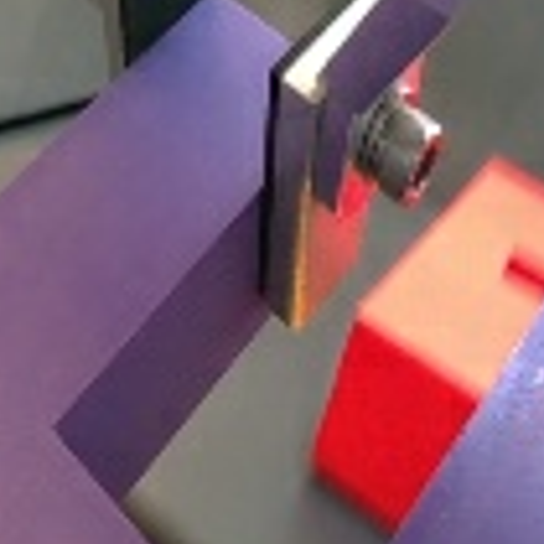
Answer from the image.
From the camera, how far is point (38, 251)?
Approx. 4.7 inches
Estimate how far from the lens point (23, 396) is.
Approx. 4.2 inches
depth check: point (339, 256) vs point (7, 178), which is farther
Point (7, 178)
